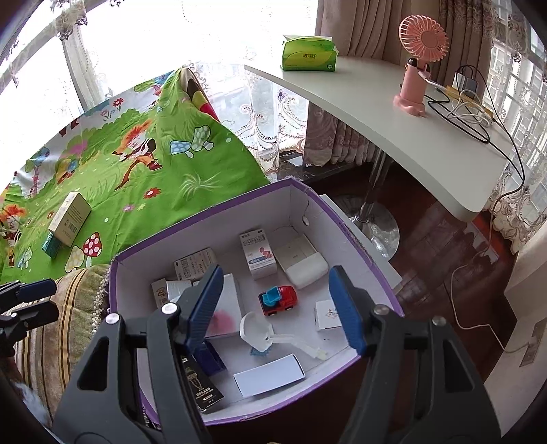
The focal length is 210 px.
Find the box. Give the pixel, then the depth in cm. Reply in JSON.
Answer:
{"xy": [345, 218], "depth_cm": 26.2}

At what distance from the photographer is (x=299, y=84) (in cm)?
35.0

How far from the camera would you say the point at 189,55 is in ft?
1.71

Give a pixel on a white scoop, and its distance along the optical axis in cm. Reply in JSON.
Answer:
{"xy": [256, 330], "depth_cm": 24.5}

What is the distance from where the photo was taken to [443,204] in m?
0.17

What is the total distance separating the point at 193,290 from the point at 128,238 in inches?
9.43

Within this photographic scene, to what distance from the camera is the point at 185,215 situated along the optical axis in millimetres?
274

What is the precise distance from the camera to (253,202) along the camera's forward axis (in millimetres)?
300

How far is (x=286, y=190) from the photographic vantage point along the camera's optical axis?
0.31m

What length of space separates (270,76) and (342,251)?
1.344 feet

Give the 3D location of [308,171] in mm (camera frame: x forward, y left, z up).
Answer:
(1089, -168, 217)

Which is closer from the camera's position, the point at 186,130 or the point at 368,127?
the point at 368,127

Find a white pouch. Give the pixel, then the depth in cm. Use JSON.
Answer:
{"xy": [302, 262], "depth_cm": 31.3}

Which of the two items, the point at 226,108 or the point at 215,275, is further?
the point at 226,108

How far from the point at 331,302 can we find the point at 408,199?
3.847 ft

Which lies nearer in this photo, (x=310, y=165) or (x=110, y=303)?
(x=110, y=303)

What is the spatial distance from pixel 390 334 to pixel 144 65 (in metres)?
0.86

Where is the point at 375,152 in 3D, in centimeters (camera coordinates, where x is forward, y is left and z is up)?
(107.6, -56.3, 34.4)

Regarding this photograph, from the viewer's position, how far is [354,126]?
260 millimetres

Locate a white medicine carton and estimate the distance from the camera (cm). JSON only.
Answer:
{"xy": [262, 254], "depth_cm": 30.9}

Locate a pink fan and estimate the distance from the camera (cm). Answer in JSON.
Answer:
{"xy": [418, 61], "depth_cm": 21.6}

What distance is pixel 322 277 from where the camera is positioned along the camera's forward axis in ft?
1.05

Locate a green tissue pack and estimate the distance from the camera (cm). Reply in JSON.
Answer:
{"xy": [308, 54], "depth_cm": 38.6}
